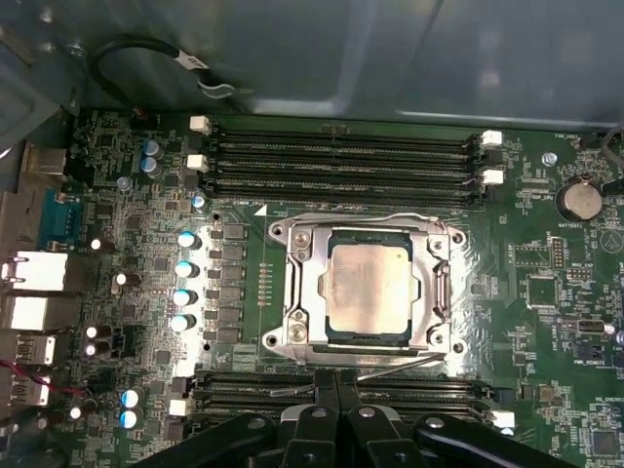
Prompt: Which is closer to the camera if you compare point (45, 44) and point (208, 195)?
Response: point (45, 44)

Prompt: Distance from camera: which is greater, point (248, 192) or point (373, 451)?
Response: point (248, 192)

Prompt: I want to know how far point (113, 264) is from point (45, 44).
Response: 4.0 inches

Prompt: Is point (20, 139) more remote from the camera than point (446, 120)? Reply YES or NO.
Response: NO

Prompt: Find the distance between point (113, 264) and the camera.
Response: 7.7 inches

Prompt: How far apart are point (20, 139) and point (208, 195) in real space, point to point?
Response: 3.3 inches

